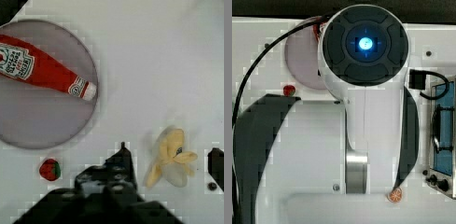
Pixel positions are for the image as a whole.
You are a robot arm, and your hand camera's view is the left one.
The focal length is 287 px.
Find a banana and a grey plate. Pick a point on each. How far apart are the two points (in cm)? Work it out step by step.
Banana: pixel (170, 156), depth ~ 56.0 cm
Grey plate: pixel (6, 121), depth ~ 55.9 cm
Difference across the image ~ 32.4 cm
Depth difference = 56.0 - 55.9 = 0.1 cm
Total distance = sqrt(difference across the image**2 + depth difference**2) = sqrt(32.4**2 + 0.1**2) = 32.4 cm
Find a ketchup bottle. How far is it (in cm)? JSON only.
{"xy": [34, 67], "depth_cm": 49.2}
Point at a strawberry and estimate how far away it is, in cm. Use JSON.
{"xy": [50, 169], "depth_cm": 54.3}
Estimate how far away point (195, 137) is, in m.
0.57
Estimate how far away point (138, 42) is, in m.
0.56
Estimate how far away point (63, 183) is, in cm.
56.2
